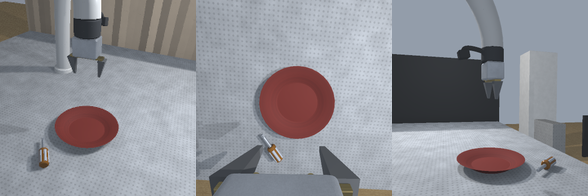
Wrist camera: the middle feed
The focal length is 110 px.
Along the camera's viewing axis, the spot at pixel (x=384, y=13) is 26.3 cm out.
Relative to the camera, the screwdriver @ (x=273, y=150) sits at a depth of 33.2 cm.
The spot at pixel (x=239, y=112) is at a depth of 33.8 cm.
